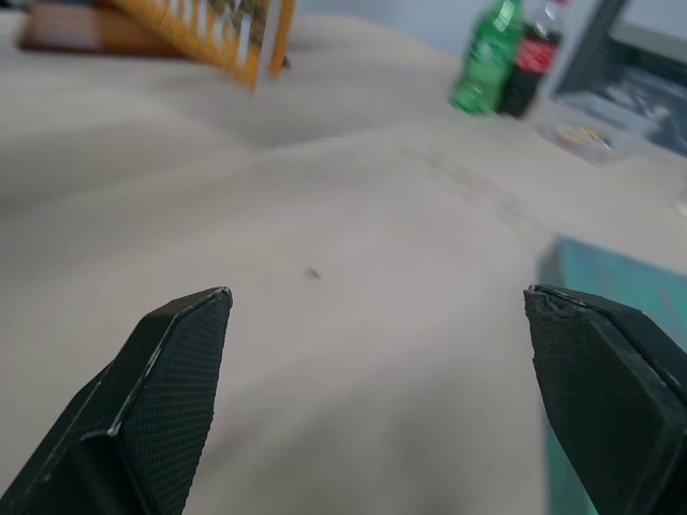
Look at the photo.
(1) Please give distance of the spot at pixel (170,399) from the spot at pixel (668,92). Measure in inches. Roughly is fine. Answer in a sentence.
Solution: A string stretched from the spot at pixel (170,399) to the spot at pixel (668,92) would measure 43 inches.
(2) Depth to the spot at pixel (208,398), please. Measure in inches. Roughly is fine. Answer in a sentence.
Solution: Seen from the camera, the spot at pixel (208,398) lies at a depth of 3 inches.
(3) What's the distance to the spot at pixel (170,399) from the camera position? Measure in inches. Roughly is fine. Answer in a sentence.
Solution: From the viewpoint of this photo, the spot at pixel (170,399) is 3 inches away.
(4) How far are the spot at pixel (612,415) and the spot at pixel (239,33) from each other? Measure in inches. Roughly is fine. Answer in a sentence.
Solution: The straight-line distance between the spot at pixel (612,415) and the spot at pixel (239,33) is 12 inches.
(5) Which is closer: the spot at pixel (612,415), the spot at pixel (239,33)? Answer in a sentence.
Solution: Of the spot at pixel (612,415) and the spot at pixel (239,33), the one in front from the camera's view is the spot at pixel (612,415).
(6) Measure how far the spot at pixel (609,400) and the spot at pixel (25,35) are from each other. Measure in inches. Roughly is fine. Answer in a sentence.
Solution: Measured point to point, the spot at pixel (609,400) and the spot at pixel (25,35) are 26 inches apart.
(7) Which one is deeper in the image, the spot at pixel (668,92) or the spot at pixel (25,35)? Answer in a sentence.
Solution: In this photo, of the spot at pixel (25,35) and the spot at pixel (668,92), the more distant one is the spot at pixel (668,92).
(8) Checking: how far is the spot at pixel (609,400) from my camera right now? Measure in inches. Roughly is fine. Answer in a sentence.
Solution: The camera depth at the spot at pixel (609,400) is 3 inches.
